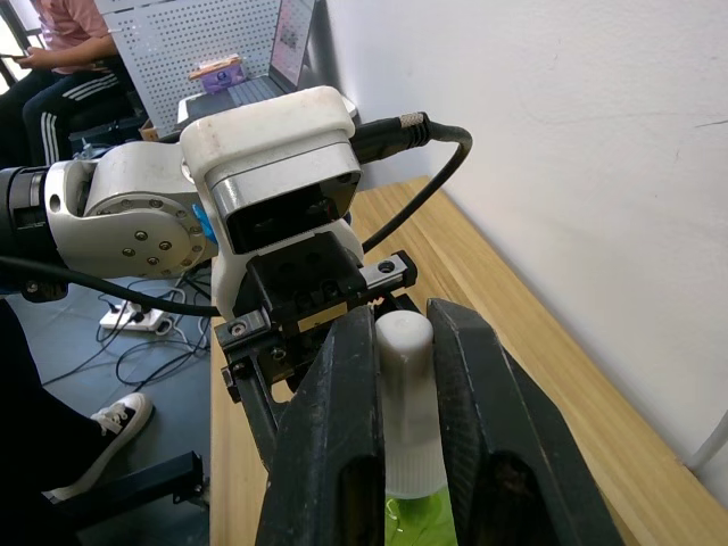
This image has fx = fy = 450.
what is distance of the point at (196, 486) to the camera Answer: 85.7 centimeters.
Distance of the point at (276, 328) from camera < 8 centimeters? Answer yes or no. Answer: No.
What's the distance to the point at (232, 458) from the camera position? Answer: 31.0 centimeters.
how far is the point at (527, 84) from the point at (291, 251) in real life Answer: 26.0 centimeters.
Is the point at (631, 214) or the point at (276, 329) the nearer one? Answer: The point at (276, 329).
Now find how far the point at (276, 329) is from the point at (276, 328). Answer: 0.1 centimeters.
